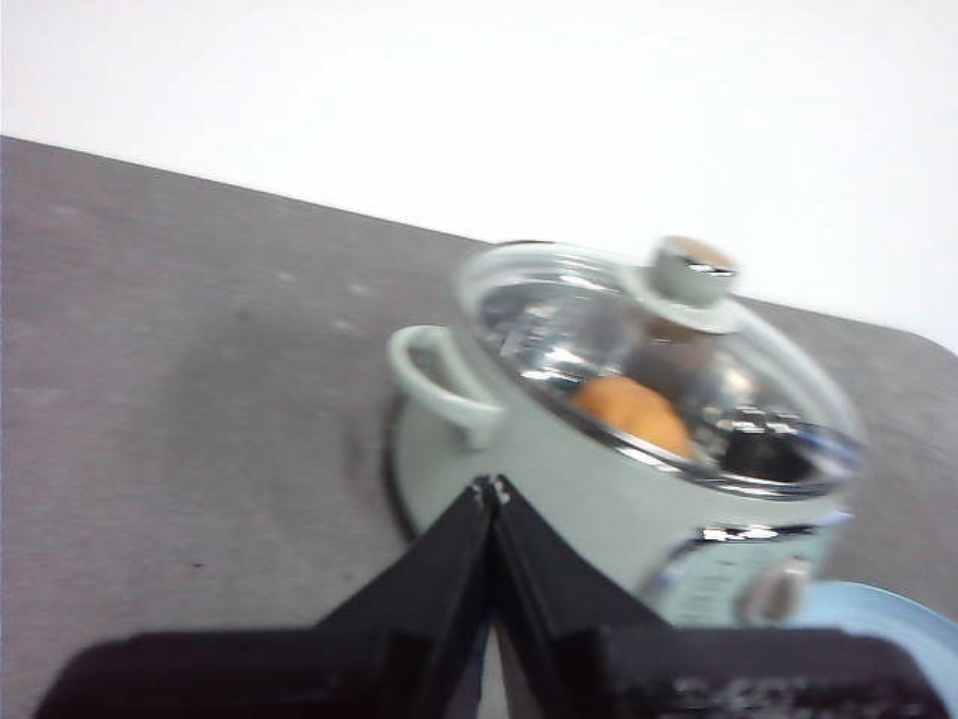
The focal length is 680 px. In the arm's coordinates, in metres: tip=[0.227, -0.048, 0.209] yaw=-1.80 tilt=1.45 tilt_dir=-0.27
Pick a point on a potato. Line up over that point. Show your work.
Potato: pixel (633, 415)
Where the gripper would land: below the image
Error right in the image ≈ 0.109 m
Error up in the image ≈ 0.207 m
Image right, in the arm's axes = (cos(yaw), sin(yaw)) = (cos(-1.80), sin(-1.80)) = (-0.227, -0.974)
Image up, in the arm's axes = (-sin(yaw), cos(yaw)) = (0.974, -0.227)
Move = error right × image right + error up × image up = 0.109 × (-0.227, -0.974) + 0.207 × (0.974, -0.227) = (0.177, -0.153) m
New position = tip + move = (0.227, -0.048) + (0.177, -0.153) = (0.404, -0.201) m
Length of the move = √(0.177² + (-0.153)²) = 0.234 m
Lined up already (within 0.02 m)? 0.234 ≥ 0.02, so no
